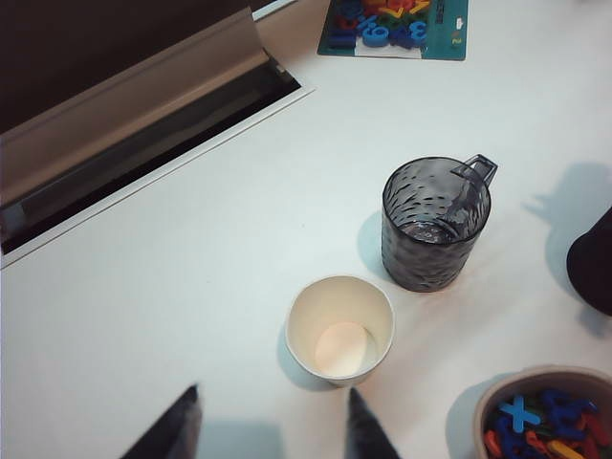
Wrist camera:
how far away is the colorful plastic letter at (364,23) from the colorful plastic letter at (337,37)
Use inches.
1.5

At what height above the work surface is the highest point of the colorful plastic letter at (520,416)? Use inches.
1.4

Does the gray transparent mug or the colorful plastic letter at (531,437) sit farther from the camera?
gray transparent mug

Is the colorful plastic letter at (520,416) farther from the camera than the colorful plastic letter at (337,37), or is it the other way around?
colorful plastic letter at (337,37)

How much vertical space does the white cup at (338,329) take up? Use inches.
3.1

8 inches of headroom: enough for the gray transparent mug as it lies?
Yes

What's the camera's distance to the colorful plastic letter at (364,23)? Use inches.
21.6

